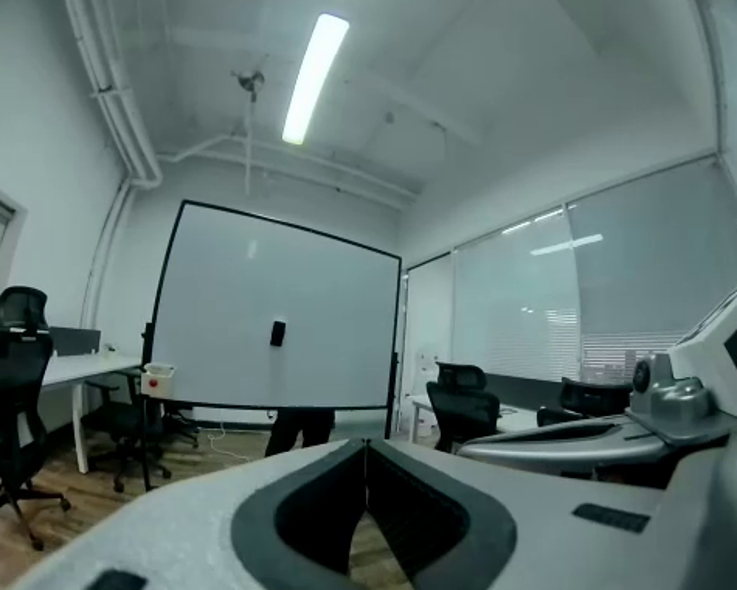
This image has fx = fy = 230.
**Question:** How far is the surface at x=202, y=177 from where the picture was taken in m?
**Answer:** 2.55 m.

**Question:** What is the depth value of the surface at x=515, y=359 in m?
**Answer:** 1.75 m.

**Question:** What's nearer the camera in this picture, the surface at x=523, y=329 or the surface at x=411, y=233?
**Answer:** The surface at x=523, y=329.

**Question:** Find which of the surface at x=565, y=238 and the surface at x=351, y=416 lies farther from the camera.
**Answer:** The surface at x=351, y=416.

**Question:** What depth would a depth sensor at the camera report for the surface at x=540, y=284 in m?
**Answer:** 1.69 m.

